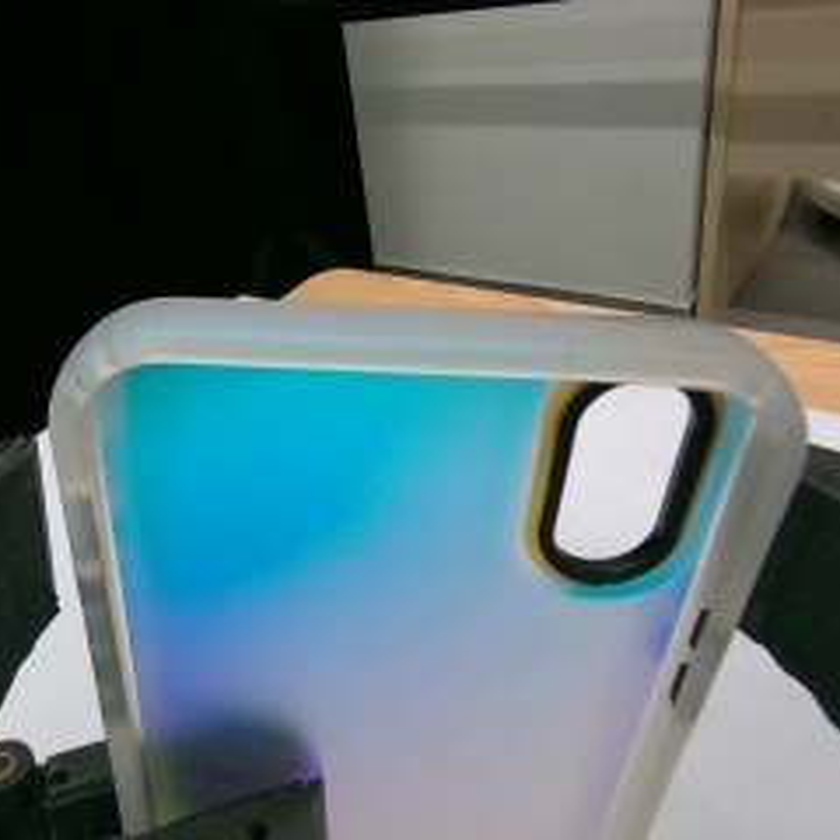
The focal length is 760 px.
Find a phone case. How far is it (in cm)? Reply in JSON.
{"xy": [362, 638], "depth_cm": 8.2}
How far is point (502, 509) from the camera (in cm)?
7.2
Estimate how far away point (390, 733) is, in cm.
9.1
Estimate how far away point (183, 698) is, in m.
0.086
